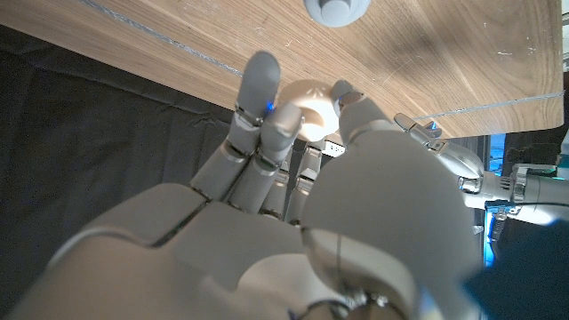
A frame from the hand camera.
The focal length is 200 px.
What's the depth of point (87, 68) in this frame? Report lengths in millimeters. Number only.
508

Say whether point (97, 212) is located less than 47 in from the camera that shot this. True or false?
True.

